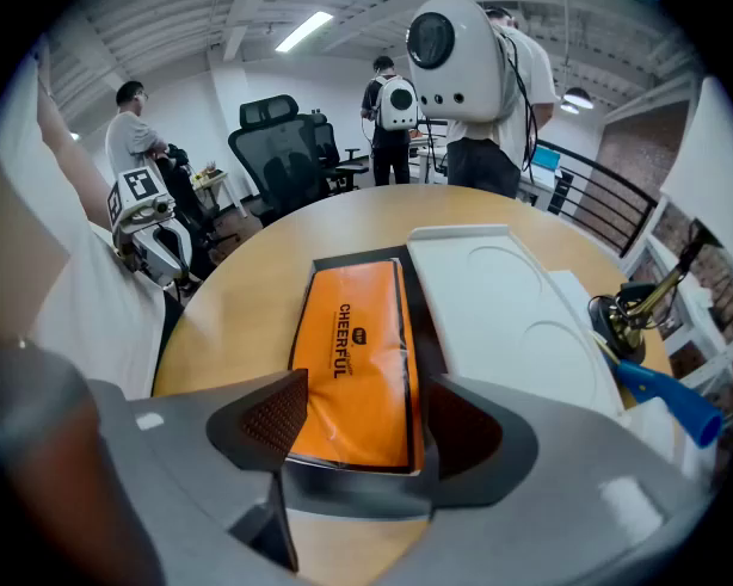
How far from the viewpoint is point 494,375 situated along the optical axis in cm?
17.0

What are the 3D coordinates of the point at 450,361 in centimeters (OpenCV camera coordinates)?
(9.9, 8.0, 19.4)

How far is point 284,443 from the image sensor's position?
3.29 inches

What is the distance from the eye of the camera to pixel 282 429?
0.081m

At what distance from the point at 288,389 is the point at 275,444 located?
0.105ft

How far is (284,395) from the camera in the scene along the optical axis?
84 mm

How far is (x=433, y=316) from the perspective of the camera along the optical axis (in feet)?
0.774

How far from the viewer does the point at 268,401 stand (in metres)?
0.069

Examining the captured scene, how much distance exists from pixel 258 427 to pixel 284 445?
1.44 inches

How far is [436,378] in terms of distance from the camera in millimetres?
99

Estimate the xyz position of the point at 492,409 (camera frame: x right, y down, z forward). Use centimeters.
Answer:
(5.3, 5.0, 5.9)

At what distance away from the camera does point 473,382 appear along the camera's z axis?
89mm
